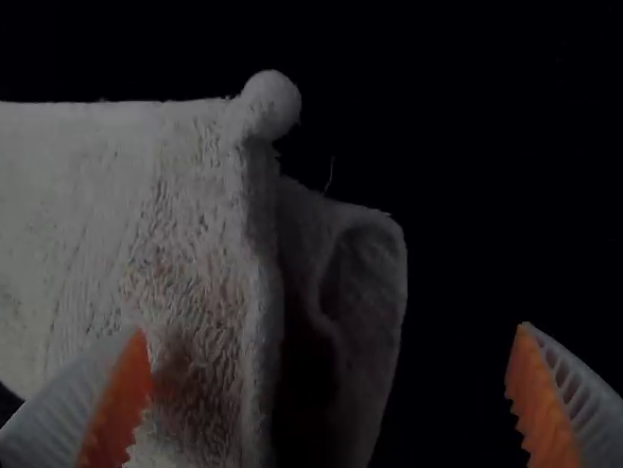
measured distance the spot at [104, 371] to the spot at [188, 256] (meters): 0.04
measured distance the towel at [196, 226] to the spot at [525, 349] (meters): 0.08
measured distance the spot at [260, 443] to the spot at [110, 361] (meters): 0.04
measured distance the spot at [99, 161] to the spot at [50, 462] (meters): 0.10
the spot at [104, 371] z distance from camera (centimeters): 12
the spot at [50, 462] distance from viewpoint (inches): 4
